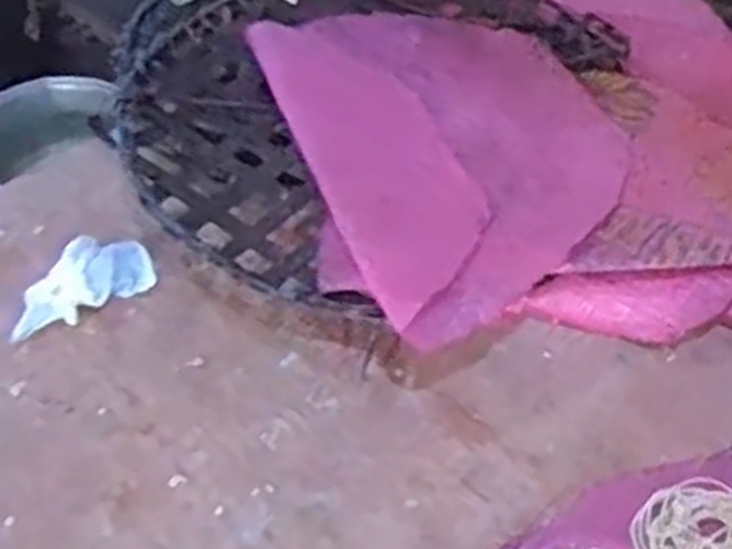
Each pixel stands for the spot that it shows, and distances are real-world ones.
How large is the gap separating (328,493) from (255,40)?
365mm

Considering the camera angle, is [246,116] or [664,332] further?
[246,116]

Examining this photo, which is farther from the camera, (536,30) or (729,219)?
(536,30)

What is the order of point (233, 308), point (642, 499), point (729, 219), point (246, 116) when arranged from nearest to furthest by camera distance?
point (642, 499) → point (729, 219) → point (233, 308) → point (246, 116)

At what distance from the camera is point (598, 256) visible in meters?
0.64

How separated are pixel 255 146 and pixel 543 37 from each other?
252mm

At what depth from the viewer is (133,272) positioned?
755 mm

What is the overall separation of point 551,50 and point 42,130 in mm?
814

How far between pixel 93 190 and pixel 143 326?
0.14 meters

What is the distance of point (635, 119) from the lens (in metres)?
0.72

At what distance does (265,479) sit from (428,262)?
0.521 feet

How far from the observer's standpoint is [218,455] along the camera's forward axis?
66.0 cm

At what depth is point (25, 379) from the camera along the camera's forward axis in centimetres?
71.9

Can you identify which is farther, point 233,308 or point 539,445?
point 233,308

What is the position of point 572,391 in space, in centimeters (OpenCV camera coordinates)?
(13.2, 7.6, 64.4)

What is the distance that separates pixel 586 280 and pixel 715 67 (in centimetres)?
27.5

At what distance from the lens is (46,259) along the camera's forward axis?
2.570 feet

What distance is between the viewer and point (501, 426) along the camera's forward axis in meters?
0.64

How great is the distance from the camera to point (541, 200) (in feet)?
2.27

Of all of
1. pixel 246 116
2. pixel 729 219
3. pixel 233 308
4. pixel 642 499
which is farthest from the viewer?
pixel 246 116

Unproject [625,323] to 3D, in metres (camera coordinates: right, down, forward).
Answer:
(0.171, 0.034, 0.653)

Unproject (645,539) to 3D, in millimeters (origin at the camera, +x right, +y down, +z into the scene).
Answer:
(158, 151, 568)

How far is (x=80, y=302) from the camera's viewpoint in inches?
29.05
